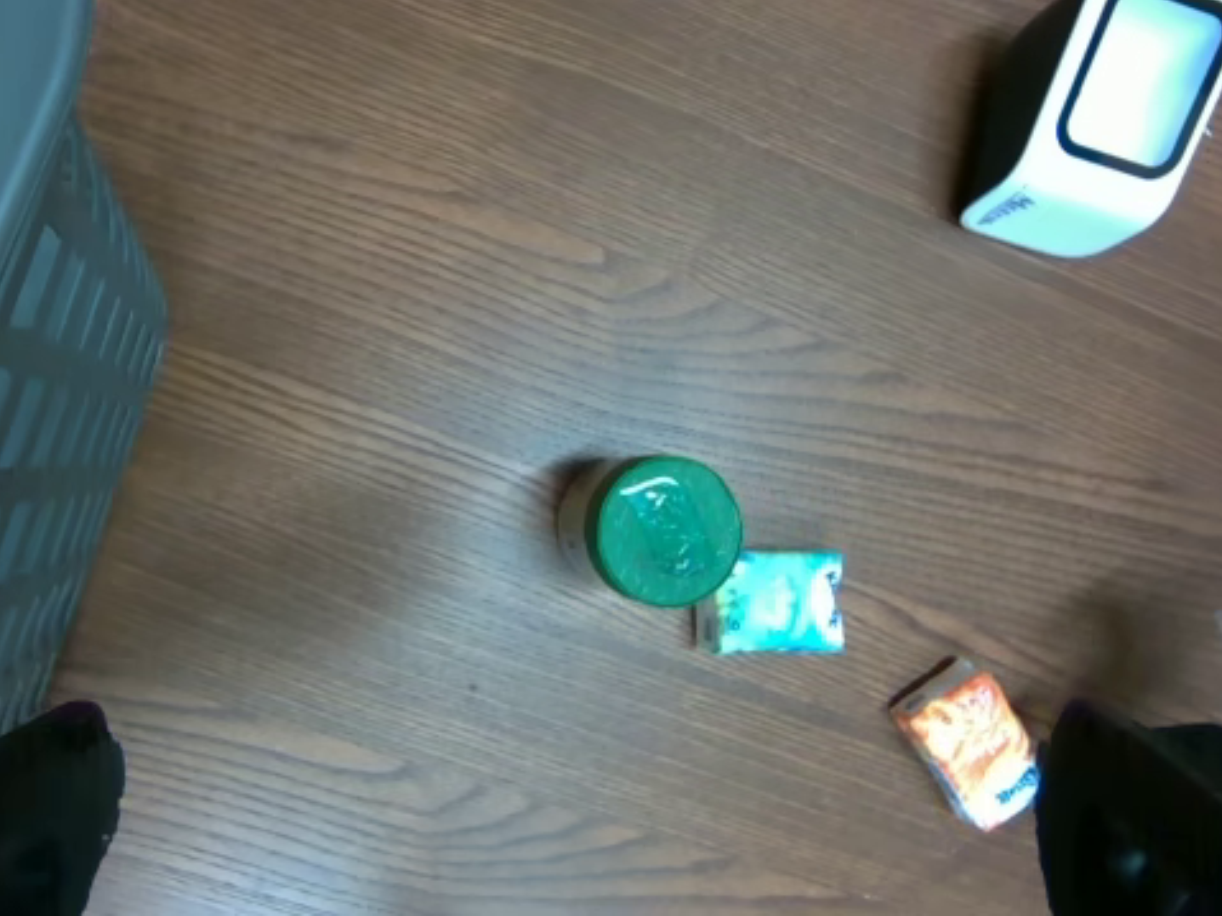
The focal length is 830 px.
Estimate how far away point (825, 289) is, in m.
0.46
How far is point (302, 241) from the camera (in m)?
0.42
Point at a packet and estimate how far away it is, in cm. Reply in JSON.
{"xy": [970, 746], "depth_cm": 43.5}
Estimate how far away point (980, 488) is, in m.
0.47
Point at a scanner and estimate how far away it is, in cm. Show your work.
Location: (1105, 113)
Endpoints: (993, 68), (1196, 152)
Span in the image = √((1196 - 993)² + (152 - 68)²) = 220 px
Actual span ≈ 11.0 cm
Depth = focal length · actual span / span in the image = 830 · 11.0 / 220 = 41.5 cm
